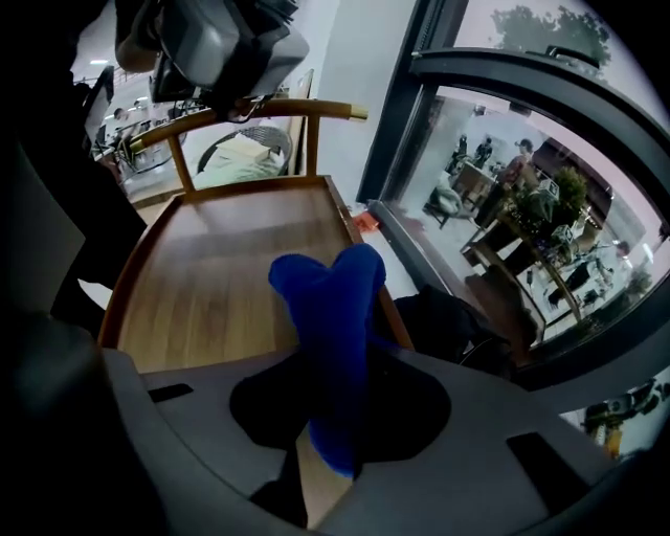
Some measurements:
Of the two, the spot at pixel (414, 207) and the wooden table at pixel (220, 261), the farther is the spot at pixel (414, 207).
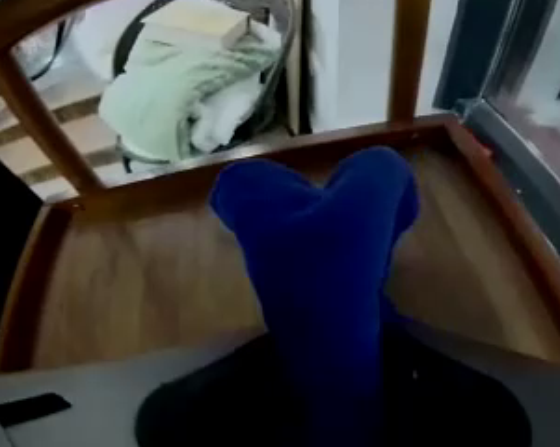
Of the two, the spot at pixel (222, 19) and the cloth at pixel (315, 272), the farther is the spot at pixel (222, 19).
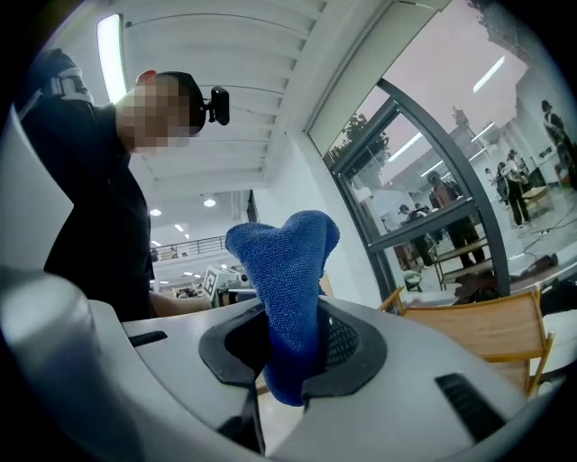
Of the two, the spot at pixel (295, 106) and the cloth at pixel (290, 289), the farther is the spot at pixel (295, 106).
